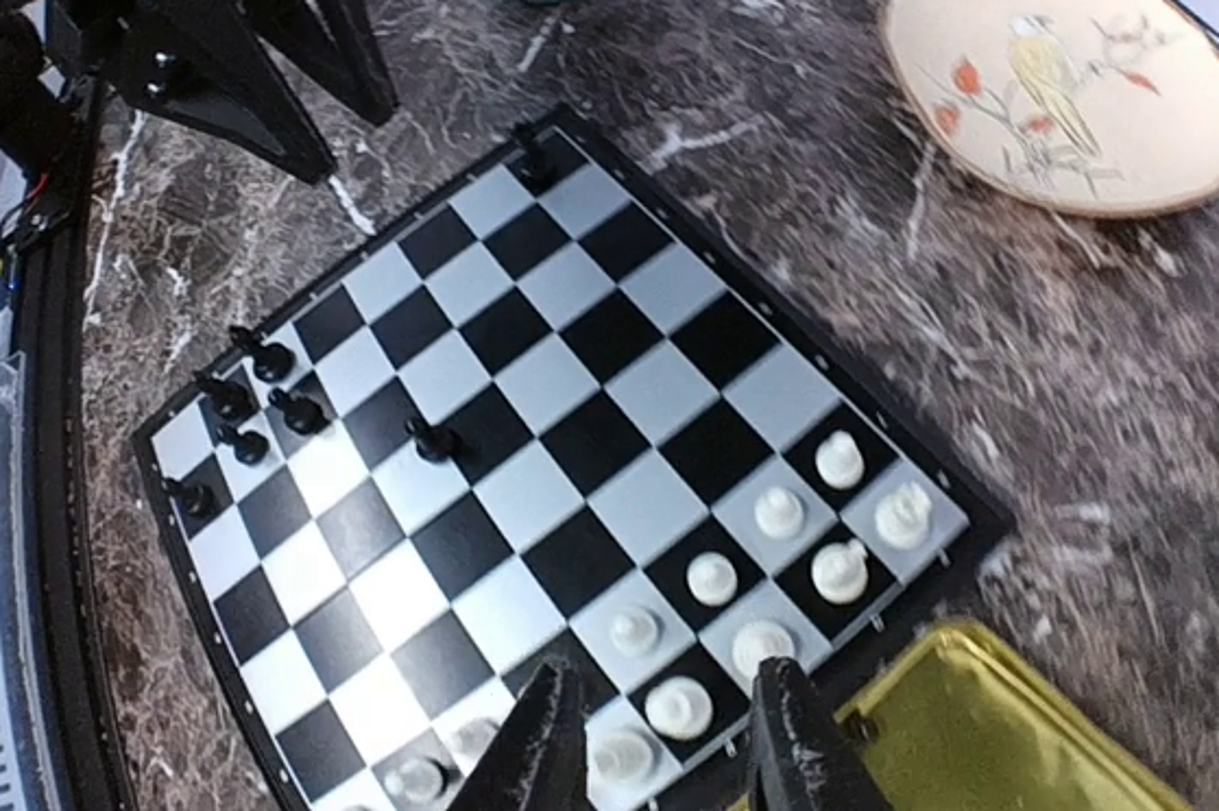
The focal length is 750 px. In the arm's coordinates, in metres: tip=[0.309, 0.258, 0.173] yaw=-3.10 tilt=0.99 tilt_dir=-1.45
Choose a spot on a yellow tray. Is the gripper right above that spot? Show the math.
Yellow tray: pixel (982, 753)
Where the gripper would land: (725, 704)
Error right in the image ≈ 0.087 m
Error up in the image ≈ -0.026 m
Image right, in the arm's axes = (cos(yaw), sin(yaw)) = (cos(-3.10), sin(-3.10)) = (-0.999, -0.042)
Image up, in the arm's axes = (-sin(yaw), cos(yaw)) = (0.042, -0.999)
Move = error right × image right + error up × image up = 0.087 × (-0.999, -0.042) + (-0.026) × (0.042, -0.999) = (-0.088, 0.022) m
New position = tip + move = (0.309, 0.258) + (-0.088, 0.022) = (0.221, 0.280) m
Distance to move = √((-0.088)² + 0.022²) = 0.091 m
Lined up (within 0.02 m)? 0.091 ≥ 0.02, so no
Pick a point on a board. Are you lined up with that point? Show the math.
Board: pixel (629, 386)
Where the gripper would land: (725, 704)
Error right in the image ≈ -0.033 m
Error up in the image ≈ 0.116 m
Image right, in the arm's axes = (cos(yaw), sin(yaw)) = (cos(-3.10), sin(-3.10)) = (-0.999, -0.042)
Image up, in the arm's axes = (-sin(yaw), cos(yaw)) = (0.042, -0.999)
Move = error right × image right + error up × image up = -0.033 × (-0.999, -0.042) + 0.116 × (0.042, -0.999) = (0.038, -0.114) m
New position = tip + move = (0.309, 0.258) + (0.038, -0.114) = (0.347, 0.144) m
Distance to move = √(0.038² + (-0.114)²) = 0.120 m
Lined up (within 0.02 m)? 0.120 ≥ 0.02, so no
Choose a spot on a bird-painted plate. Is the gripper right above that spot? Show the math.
Bird-painted plate: pixel (1056, 73)
Where the gripper would land: (725, 704)
Error right in the image ≈ 0.186 m
Error up in the image ≈ 0.276 m
Image right, in the arm's axes = (cos(yaw), sin(yaw)) = (cos(-3.10), sin(-3.10)) = (-0.999, -0.042)
Image up, in the arm's axes = (-sin(yaw), cos(yaw)) = (0.042, -0.999)
Move = error right × image right + error up × image up = 0.186 × (-0.999, -0.042) + 0.276 × (0.042, -0.999) = (-0.174, -0.284) m
New position = tip + move = (0.309, 0.258) + (-0.174, -0.284) = (0.135, -0.026) m
Distance to move = √((-0.174)² + (-0.284)²) = 0.333 m
Lined up (within 0.02 m)? 0.333 ≥ 0.02, so no
